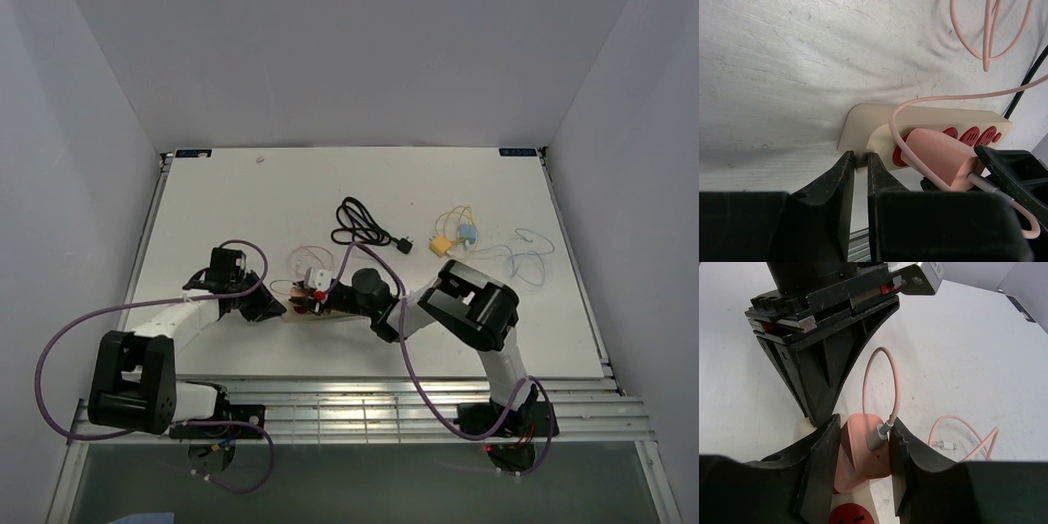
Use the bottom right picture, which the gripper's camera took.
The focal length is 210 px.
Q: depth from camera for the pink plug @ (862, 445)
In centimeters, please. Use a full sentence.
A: Along the camera's viewing axis, the pink plug @ (862, 445) is 13 cm out.
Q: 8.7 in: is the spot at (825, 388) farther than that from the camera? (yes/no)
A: No.
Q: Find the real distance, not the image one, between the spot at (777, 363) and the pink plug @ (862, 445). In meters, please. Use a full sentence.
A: The vector from the spot at (777, 363) to the pink plug @ (862, 445) has a length of 0.08 m.
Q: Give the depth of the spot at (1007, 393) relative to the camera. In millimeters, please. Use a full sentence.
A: The spot at (1007, 393) sits 293 mm from the camera.
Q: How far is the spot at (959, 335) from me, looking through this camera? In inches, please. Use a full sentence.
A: In camera coordinates, the spot at (959, 335) has a depth of 13 in.
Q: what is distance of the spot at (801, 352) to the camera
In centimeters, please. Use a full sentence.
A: Measured from the camera, the spot at (801, 352) is 13 cm away.
